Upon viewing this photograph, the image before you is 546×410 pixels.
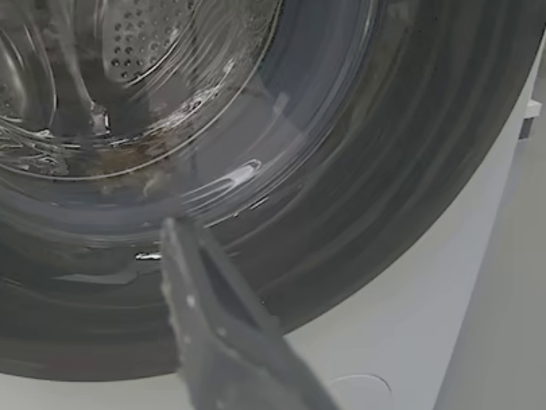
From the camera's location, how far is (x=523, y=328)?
100.7cm

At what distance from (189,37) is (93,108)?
87 millimetres

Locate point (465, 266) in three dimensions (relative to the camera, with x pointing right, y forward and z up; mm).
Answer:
(163, 674, -54)

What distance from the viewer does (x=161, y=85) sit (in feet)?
1.637

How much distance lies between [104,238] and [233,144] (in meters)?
0.121

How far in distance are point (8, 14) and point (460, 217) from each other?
41.4 cm

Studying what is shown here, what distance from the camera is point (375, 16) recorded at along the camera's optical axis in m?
0.469

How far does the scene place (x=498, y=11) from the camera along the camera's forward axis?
18.85 inches

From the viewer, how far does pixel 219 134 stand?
523 mm

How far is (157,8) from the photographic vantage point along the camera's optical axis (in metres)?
0.468

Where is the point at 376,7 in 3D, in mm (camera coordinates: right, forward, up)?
(63, 466, 127)

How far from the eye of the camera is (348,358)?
26.42 inches

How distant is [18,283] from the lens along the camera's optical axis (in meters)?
0.443

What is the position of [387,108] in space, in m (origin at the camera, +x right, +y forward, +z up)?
(0.074, 0.499, 0.066)

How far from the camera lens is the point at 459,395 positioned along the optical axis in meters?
0.883

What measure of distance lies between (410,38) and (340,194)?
115 mm
